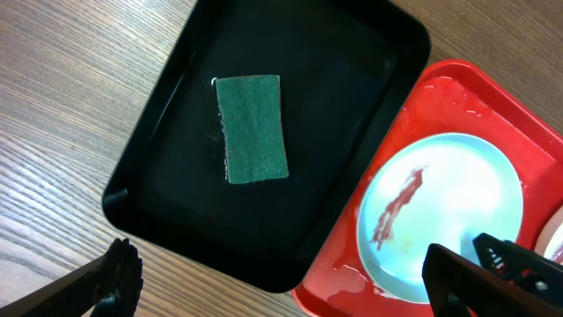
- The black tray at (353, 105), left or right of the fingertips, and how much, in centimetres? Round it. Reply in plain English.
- The lateral shift required before the jaws line up with the black tray at (353, 105) is 7 centimeters right.
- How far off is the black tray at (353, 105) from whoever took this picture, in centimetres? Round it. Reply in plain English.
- The camera sees the black tray at (353, 105) at a depth of 28 centimeters.
